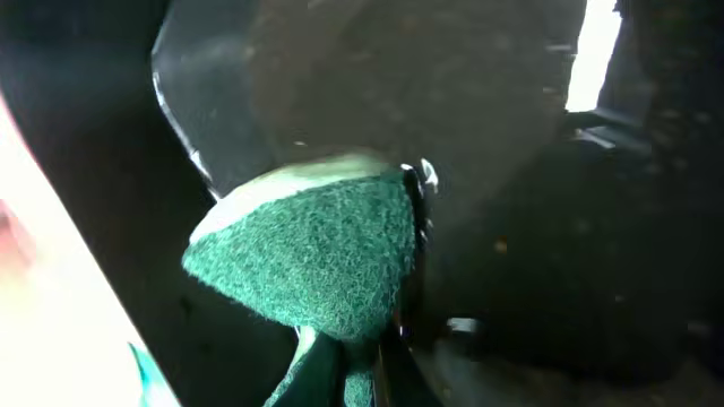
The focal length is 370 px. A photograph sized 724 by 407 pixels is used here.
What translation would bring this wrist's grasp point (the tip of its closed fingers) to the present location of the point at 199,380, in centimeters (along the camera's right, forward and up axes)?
(-5.1, 2.4, -2.3)

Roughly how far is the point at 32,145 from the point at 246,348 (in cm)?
9.3

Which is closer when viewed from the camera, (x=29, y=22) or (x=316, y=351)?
(x=316, y=351)

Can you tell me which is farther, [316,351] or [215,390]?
[215,390]

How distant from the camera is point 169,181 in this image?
0.132 m

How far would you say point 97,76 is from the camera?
0.123 metres

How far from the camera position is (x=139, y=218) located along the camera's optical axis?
0.406 ft

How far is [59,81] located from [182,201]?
52 mm

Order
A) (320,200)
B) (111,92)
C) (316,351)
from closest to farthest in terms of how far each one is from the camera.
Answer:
(316,351) < (320,200) < (111,92)

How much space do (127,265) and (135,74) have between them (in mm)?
68

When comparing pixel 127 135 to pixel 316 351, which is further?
pixel 127 135

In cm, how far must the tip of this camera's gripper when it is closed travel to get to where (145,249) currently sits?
7.8

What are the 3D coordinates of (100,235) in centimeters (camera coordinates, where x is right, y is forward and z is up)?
(-8.2, 11.6, -1.1)

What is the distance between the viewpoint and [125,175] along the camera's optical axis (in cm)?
12.4

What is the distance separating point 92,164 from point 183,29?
0.053 metres

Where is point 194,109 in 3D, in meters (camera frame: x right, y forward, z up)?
(-0.058, 0.130, 0.033)

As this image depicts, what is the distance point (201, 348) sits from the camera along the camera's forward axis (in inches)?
4.79

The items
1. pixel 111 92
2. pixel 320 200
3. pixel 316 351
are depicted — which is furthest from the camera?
pixel 111 92

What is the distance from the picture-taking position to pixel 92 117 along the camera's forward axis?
0.122 meters

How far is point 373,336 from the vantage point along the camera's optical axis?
0.087 metres

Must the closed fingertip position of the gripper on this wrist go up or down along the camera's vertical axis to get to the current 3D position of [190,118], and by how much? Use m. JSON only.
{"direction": "up", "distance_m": 0.065}

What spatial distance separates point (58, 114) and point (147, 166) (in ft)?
0.096

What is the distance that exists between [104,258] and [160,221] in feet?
0.066

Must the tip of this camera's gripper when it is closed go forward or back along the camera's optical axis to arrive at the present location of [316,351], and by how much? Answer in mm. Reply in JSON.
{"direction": "back", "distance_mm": 22}

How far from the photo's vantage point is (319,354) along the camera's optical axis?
71 mm

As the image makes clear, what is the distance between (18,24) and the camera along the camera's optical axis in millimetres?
103

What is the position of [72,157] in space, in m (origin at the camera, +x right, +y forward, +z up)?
(-0.092, 0.117, 0.014)
